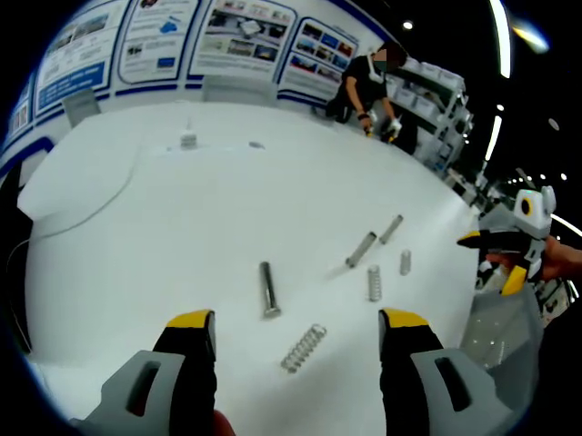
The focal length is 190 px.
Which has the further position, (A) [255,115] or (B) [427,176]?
(B) [427,176]

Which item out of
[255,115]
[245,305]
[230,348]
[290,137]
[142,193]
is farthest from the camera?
[255,115]

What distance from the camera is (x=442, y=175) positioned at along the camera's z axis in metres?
2.599

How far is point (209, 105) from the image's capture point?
2.234 feet

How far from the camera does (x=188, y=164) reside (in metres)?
0.306

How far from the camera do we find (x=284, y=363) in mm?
136

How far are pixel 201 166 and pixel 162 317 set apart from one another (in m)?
0.268

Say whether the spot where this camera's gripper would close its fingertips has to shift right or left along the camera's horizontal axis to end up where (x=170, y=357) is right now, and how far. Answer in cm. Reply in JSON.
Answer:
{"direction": "left", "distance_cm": 5.4}

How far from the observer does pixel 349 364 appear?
147mm

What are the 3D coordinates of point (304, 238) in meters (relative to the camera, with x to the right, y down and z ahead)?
(0.013, 0.022, 0.261)

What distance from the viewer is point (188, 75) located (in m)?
1.245

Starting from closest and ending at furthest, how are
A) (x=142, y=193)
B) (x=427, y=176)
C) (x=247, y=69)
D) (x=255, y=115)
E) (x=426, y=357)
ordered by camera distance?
(x=426, y=357) < (x=142, y=193) < (x=255, y=115) < (x=427, y=176) < (x=247, y=69)

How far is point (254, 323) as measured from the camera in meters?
0.157

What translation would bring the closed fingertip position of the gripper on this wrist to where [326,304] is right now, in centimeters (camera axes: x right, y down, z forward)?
(3.2, 3.1, 7.9)

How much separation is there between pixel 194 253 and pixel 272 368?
14.1 cm

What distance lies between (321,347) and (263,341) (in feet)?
0.185

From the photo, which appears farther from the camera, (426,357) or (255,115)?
(255,115)

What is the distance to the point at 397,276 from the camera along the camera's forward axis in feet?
0.854

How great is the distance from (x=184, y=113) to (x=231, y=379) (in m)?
0.743

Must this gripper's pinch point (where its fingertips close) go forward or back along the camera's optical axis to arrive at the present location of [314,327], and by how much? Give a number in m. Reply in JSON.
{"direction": "forward", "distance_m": 0.055}

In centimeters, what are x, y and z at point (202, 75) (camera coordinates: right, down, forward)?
(-90.1, -143.7, 132.5)

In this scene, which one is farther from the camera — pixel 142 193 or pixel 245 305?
pixel 142 193

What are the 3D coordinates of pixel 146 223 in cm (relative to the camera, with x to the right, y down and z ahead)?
(-18.4, 0.2, 19.0)

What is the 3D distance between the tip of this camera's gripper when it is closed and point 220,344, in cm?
8.2

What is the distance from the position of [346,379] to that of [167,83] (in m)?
2.200

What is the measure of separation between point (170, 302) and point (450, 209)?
3.406 ft

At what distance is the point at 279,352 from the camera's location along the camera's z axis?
0.469 feet
